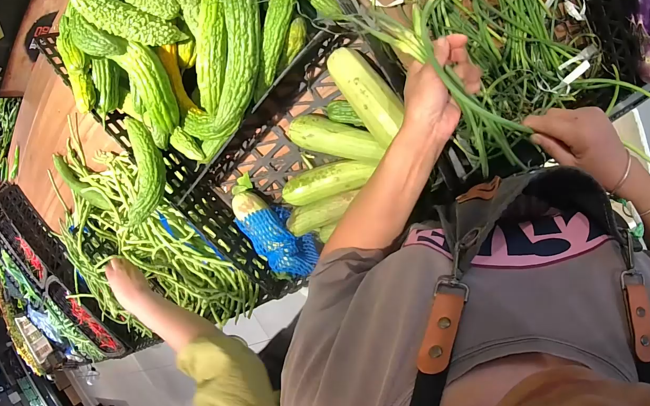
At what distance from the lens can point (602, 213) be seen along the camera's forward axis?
0.633 feet

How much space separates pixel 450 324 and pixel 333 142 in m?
0.346

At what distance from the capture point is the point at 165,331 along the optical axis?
491 mm

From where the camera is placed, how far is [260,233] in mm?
585

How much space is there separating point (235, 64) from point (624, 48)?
58.4 centimetres

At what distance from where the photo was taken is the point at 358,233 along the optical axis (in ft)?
1.203

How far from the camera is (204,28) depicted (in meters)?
0.347

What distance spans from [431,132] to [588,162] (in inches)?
6.64

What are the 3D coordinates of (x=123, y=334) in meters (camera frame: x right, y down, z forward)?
(-0.682, 0.437, 0.872)

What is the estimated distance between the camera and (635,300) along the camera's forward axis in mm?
146

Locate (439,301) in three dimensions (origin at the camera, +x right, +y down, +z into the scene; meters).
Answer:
(0.082, 0.072, 0.219)

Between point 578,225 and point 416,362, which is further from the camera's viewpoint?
point 578,225

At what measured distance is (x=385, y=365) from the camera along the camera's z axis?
19.4 centimetres

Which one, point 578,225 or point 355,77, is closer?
point 578,225

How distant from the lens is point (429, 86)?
29.8 centimetres

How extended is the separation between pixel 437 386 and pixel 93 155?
839 mm

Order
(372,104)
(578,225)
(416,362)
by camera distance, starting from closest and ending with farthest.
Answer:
(416,362) < (578,225) < (372,104)

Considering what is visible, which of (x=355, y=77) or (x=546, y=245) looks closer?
(x=546, y=245)

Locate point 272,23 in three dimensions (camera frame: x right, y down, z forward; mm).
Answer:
(-72, -230, 371)

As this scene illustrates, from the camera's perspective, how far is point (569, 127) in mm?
243

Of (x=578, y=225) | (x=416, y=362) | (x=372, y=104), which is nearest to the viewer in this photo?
(x=416, y=362)

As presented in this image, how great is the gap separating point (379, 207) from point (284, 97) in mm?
284

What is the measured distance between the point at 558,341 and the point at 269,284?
1.742ft
